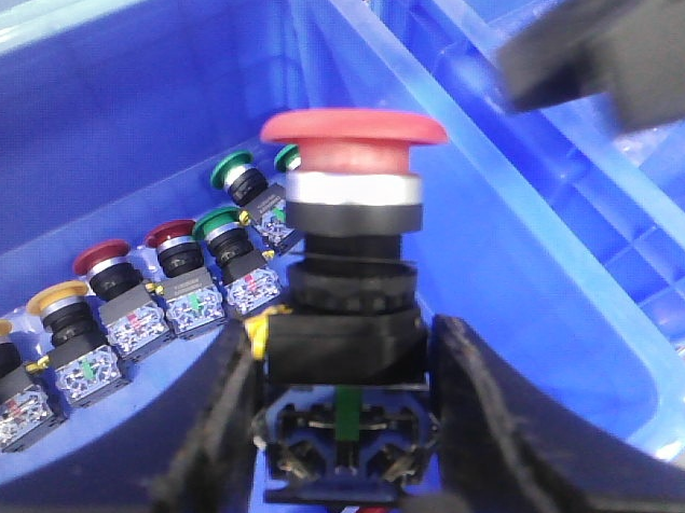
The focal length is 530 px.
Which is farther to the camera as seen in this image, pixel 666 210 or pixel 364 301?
pixel 666 210

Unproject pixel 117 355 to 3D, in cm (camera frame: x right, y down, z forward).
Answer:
(-14.2, 6.2, 34.0)

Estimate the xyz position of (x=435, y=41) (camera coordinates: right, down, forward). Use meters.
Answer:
(0.055, -0.128, 0.313)

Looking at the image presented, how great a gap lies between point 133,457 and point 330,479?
52 millimetres

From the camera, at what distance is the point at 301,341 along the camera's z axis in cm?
10.3

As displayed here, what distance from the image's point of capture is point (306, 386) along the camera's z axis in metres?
0.104

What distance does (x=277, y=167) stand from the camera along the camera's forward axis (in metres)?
0.403

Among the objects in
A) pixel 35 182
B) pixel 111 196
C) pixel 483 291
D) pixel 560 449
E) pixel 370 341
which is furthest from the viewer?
pixel 111 196

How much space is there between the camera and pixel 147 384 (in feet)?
1.168

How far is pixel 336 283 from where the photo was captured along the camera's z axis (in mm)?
102

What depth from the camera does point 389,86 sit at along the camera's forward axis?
0.916 feet

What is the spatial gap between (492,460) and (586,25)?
0.112 m

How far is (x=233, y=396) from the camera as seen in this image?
0.281 feet

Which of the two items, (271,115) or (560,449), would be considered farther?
(271,115)

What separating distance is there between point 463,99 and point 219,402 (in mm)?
264

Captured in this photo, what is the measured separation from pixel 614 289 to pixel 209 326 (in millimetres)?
242

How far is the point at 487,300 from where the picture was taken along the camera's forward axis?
0.306 meters

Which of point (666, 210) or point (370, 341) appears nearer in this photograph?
point (370, 341)

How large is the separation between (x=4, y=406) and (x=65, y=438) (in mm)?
42

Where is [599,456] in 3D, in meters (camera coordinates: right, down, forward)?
(0.030, 0.023, 0.063)

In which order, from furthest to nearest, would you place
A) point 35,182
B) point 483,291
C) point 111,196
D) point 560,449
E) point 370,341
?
point 111,196 → point 35,182 → point 483,291 → point 370,341 → point 560,449

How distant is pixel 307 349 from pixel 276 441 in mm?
19

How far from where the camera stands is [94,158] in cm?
35.0
